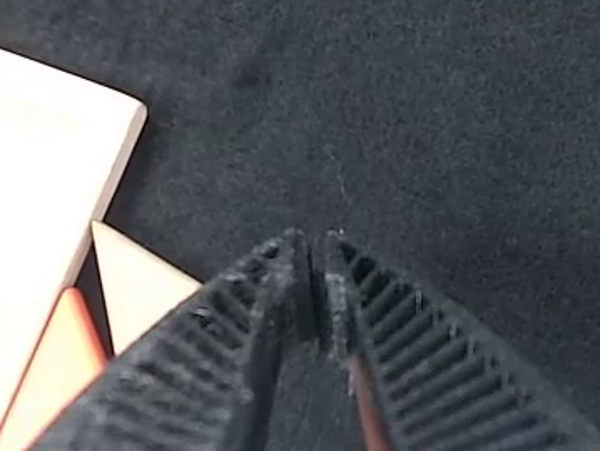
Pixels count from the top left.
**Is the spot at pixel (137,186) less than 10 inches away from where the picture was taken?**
Yes

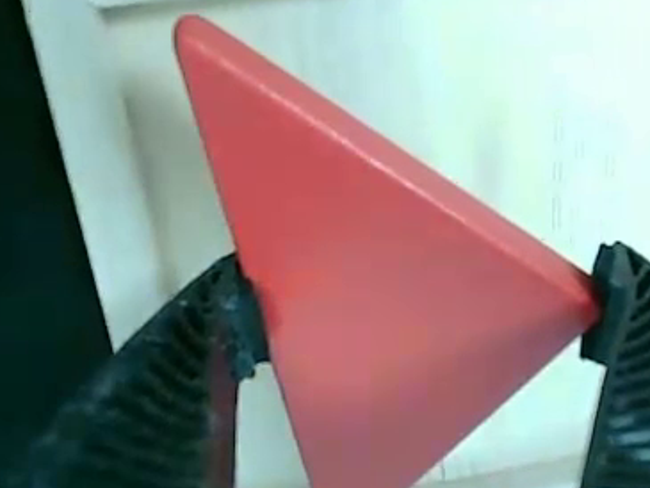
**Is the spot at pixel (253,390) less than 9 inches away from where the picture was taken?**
Yes

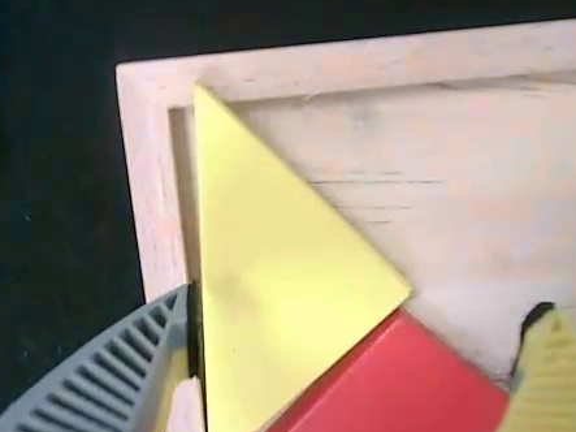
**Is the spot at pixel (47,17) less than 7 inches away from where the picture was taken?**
Yes

